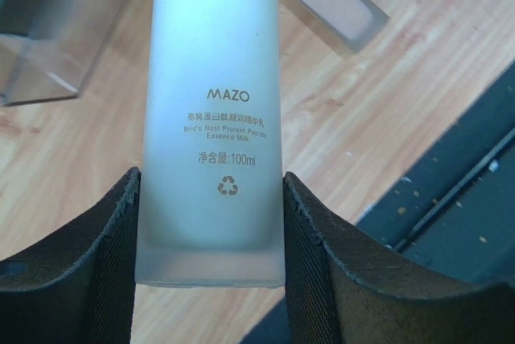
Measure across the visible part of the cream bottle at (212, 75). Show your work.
Actual span ≈ 4.0 cm
Endpoints: (149, 75), (279, 75)
Span in pixels = 279 − 149 = 130 px
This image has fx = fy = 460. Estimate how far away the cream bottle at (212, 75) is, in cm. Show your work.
Distance from the camera = focal length × actual span / span in pixels = 460 × 4.0 / 130 = 14.2 cm
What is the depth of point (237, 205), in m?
0.12
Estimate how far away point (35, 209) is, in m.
0.43
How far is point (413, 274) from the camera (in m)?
0.07
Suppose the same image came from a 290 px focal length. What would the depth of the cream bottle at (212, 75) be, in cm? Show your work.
Distance from the camera = focal length × actual span / span in pixels = 290 × 4.0 / 130 = 8.9 cm
